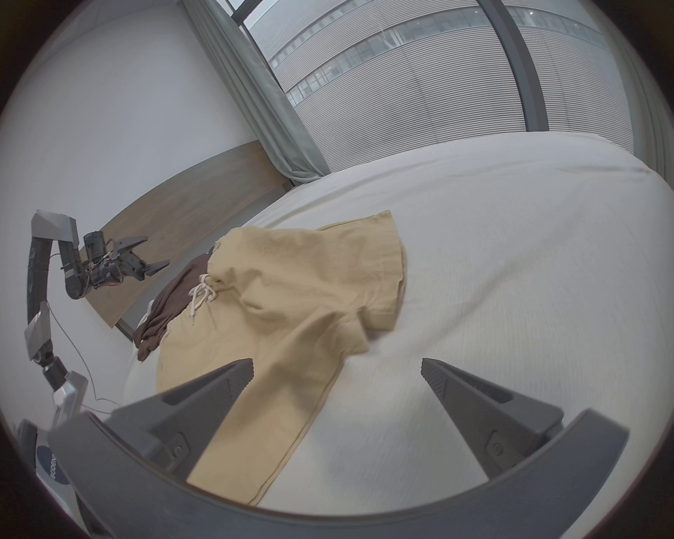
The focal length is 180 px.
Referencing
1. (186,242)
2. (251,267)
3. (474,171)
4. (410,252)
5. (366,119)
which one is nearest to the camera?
(410,252)

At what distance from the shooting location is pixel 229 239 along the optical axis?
39.1 cm

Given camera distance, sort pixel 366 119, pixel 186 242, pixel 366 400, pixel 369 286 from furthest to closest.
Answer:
pixel 366 119
pixel 186 242
pixel 369 286
pixel 366 400

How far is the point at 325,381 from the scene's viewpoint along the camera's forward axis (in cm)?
11.9

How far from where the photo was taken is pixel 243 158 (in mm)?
1017

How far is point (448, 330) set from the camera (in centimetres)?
11.1

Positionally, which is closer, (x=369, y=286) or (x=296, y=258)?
(x=369, y=286)

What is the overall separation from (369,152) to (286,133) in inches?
22.23

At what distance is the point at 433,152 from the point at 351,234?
0.609 meters

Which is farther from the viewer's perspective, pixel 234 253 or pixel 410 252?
pixel 234 253

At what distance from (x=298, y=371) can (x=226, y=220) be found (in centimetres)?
112.4

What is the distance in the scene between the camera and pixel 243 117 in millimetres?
1037

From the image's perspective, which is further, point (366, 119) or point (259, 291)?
point (366, 119)

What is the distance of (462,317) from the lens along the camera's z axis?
11.3cm

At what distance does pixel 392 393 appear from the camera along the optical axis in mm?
98

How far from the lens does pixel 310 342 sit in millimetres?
112

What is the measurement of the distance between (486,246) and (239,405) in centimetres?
25.7

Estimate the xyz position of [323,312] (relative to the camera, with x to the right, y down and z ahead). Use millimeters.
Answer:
(-8, 27, 111)

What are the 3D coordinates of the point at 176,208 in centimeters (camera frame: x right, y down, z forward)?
(-85.6, -32.6, 74.3)

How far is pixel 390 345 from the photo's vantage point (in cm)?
12.4

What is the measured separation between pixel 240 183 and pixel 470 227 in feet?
4.109

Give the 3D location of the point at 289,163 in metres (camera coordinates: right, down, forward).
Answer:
(-0.336, -0.749, 1.153)

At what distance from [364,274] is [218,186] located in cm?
115.7
